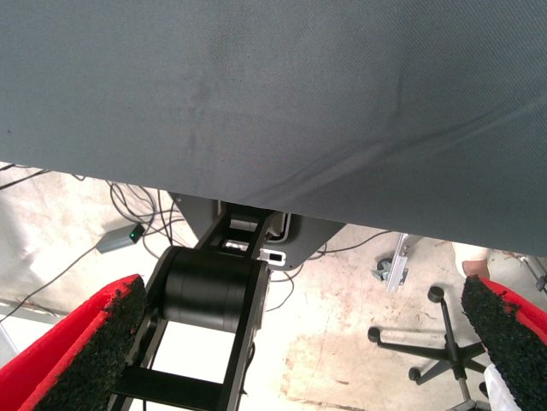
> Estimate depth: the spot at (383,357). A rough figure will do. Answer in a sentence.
Seen from the camera, the spot at (383,357) lies at a depth of 187 centimetres.
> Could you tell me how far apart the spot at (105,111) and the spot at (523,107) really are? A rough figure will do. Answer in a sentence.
A string stretched from the spot at (105,111) to the spot at (523,107) would measure 24 centimetres.
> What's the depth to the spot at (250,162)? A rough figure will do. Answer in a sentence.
The distance between the lens and the spot at (250,162) is 21 centimetres.
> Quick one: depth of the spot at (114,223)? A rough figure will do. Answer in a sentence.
In this image, the depth of the spot at (114,223) is roughly 155 centimetres.
